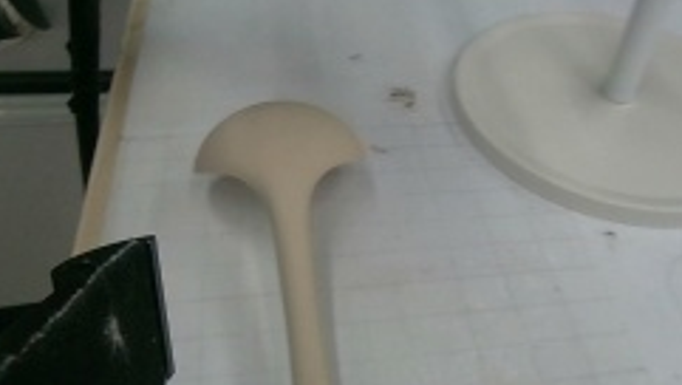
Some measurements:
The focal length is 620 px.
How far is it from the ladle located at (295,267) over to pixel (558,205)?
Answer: 159 millimetres
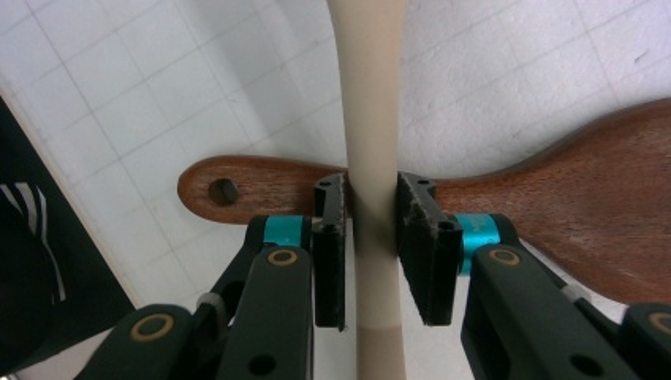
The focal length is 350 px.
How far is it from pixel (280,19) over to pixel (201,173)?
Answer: 59 millimetres
